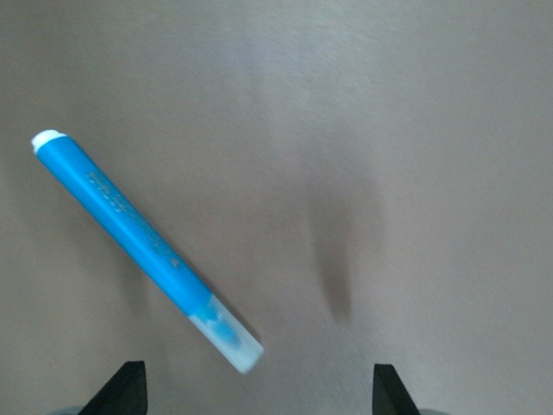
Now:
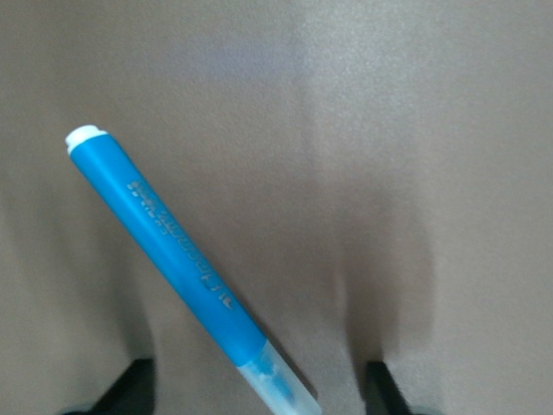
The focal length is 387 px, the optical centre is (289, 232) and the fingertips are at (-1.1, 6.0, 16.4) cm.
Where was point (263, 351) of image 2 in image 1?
[209, 302]
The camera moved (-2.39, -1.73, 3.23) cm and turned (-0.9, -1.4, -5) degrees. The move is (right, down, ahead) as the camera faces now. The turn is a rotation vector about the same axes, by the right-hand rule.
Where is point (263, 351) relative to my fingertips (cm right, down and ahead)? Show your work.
In image 1: (209, 302)
Lens distortion: small
Corrected for the turn = (209, 302) rotated by (0.9, 1.4, 5) degrees = (214, 289)
Shift in y = 289 - 351 = -62 px
Pixels from centre = 289 - 232 = 57 px
Depth = (focal length * move down - pixels from centre * move ahead) / shift = (387 * (-1.73) - 57 * 3.23) / (-62) = (-669.51 - 184.11) / (-62) = -853.62 / (-62) = 13.8 cm
Right of the camera = (x - centre x) * depth / focal length = (263 - 289) * 13.8 / 387 = -0.9 cm
Down from the camera = (y - centre y) * depth / focal length = (351 - 232) * 13.8 / 387 = 4.2 cm
Offset = (right, down, depth) - fingertips = (-0.9, 4.2, 13.8) - (-1.1, 6.0, 16.4) = (0.2, -1.8, -2.6) cm
Would closing now pinch that exact spot? no
